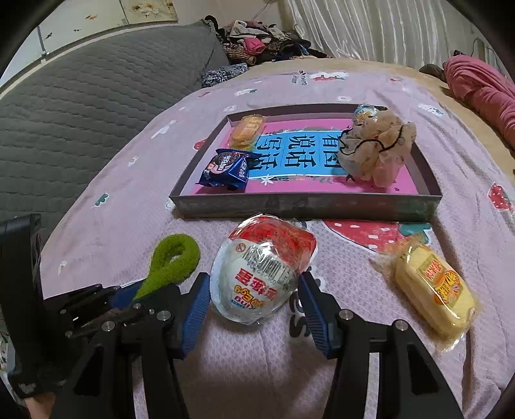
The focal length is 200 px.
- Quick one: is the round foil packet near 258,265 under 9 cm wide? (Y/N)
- Y
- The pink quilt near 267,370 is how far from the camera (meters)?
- 0.106 m
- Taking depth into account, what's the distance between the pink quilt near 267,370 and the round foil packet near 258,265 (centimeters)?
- 7.6 cm
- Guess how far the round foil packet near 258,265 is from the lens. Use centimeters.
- 10.0 cm
